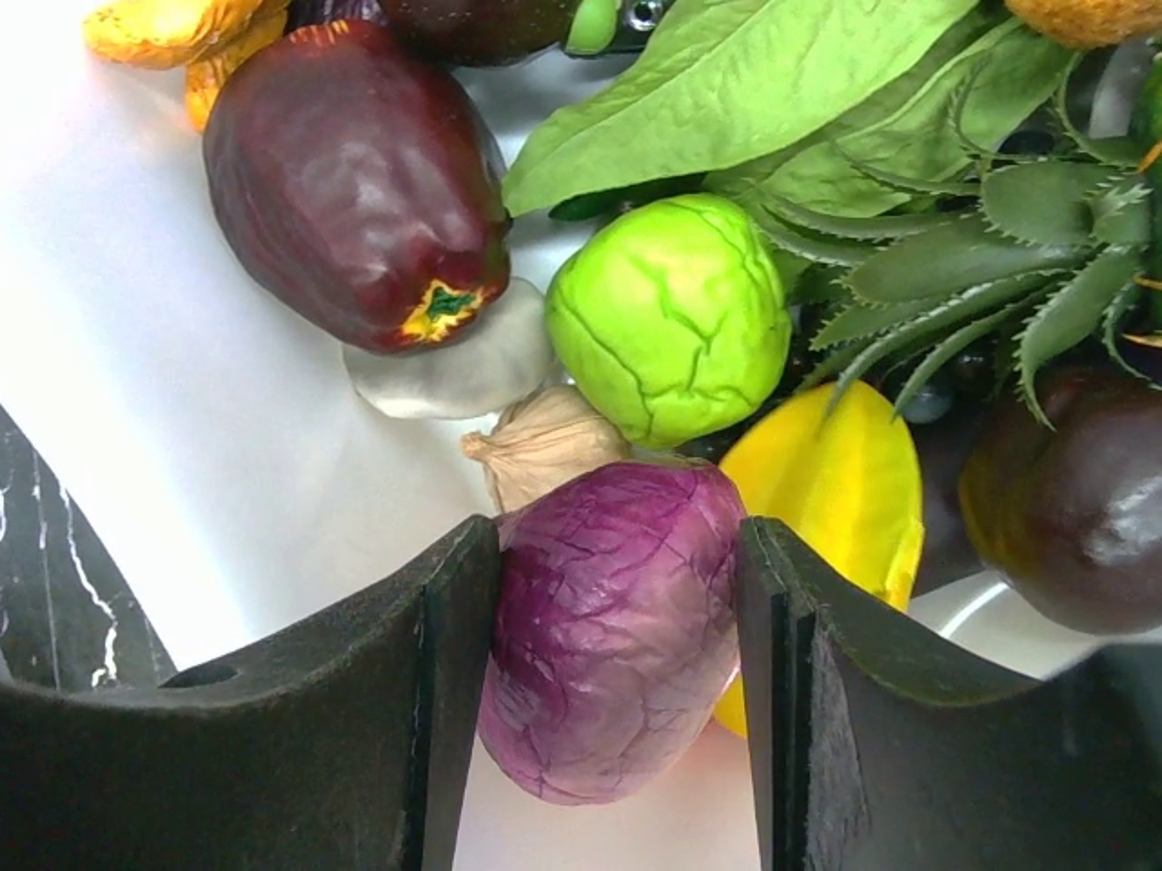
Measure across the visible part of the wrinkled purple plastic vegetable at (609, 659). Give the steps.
Real span ≈ 6.3 cm
Opposite edges: (601, 803), (621, 461)
Span in pixels = sqrt((621 - 601)^2 + (803 - 461)^2) = 343 px
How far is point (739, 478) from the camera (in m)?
0.207
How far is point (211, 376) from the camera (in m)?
0.168
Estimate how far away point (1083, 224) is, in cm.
17.2
